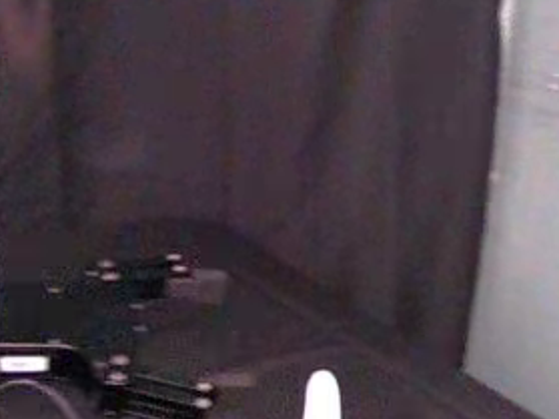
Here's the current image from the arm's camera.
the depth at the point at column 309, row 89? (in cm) 90.3 cm
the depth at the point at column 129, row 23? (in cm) 81.9 cm
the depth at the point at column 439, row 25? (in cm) 89.1 cm
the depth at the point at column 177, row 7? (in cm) 83.2 cm
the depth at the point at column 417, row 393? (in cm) 59.0 cm
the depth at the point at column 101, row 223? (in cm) 89.3 cm
